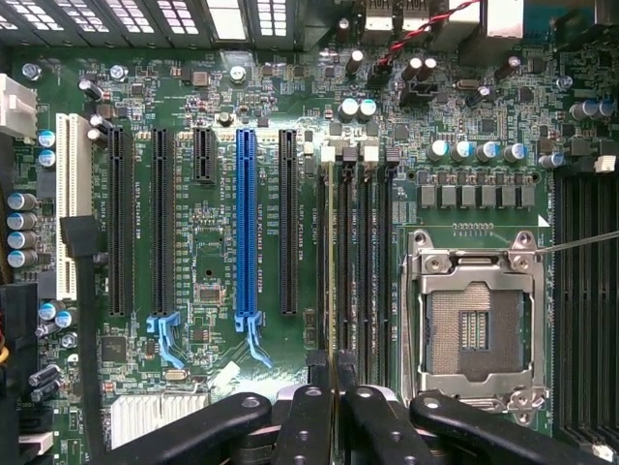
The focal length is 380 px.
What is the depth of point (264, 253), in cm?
19.2
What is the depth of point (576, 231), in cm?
19.9
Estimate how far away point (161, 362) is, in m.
0.190
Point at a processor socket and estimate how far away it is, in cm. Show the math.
Pixel: (471, 322)
Opposite edges: (400, 326), (544, 328)
Apparent span = sqrt((544 - 400)^2 + (328 - 326)^2) = 144 px
Physical span: about 7.7 cm
Distance = focal length * physical span / apparent span = 380 * 7.7 / 144 = 20.3 cm
